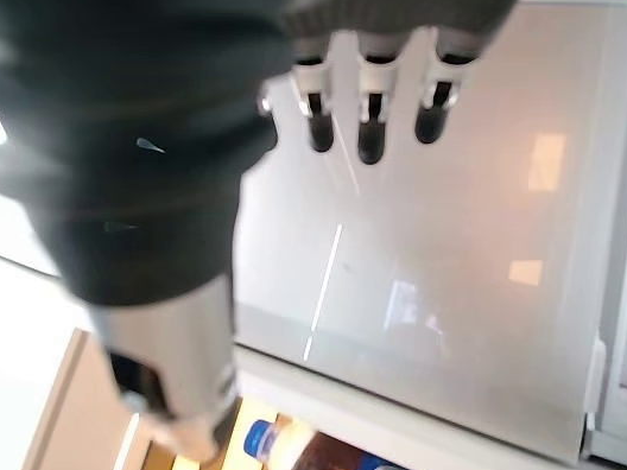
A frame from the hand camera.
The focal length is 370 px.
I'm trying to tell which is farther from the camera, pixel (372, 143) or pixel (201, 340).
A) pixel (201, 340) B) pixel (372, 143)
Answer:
B
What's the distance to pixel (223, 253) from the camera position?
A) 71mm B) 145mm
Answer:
A
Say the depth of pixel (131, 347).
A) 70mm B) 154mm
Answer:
A
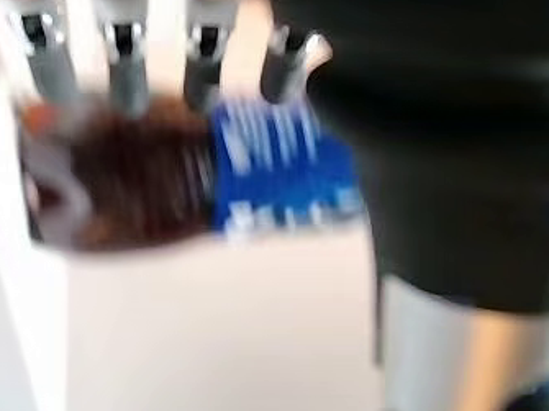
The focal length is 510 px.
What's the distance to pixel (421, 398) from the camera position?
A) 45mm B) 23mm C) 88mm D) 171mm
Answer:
C
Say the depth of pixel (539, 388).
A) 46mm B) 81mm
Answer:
B
